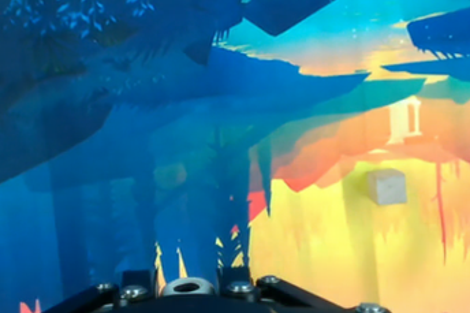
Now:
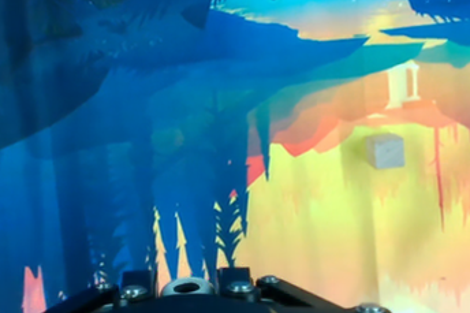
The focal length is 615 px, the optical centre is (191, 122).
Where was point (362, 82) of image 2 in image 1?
[364, 118]
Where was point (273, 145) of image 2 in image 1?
[275, 181]
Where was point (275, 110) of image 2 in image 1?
[276, 145]
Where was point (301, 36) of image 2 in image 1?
[302, 72]
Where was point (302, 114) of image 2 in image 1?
[304, 149]
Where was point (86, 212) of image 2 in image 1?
[88, 249]
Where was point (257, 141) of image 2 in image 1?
[259, 177]
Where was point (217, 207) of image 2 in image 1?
[219, 242]
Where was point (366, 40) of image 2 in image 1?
[367, 75]
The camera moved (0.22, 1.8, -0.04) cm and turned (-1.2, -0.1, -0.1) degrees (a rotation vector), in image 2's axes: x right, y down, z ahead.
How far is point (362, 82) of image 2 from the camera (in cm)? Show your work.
Match in image 1: (364, 118)
Lens distortion: small
Corrected for the turn = (364, 118) rotated by (1.2, 0.1, 0.1) degrees = (365, 105)
Shift in y = 105 - 82 = 23 px
Pixels from centre = 105 - 122 = -17 px
Depth = (focal length · move down - pixels from centre · move ahead) / shift = (615 · 1.8 - (-17) · (-0.04)) / 23 = (1107 - 0.68) / 23 = 1106.32 / 23 = 48.1 cm
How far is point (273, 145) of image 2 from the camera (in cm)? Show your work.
Match in image 1: (275, 181)
Lens distortion: small
Corrected for the turn = (275, 181) rotated by (1.2, 0.1, 0.1) degrees = (276, 168)
Shift in y = 168 - 145 = 23 px
Pixels from centre = 168 - 122 = 46 px
Depth = (focal length · move down - pixels from centre · move ahead) / shift = (615 · 1.8 - 46 · (-0.04)) / 23 = (1107 - (-1.84)) / 23 = 1108.84 / 23 = 48.2 cm
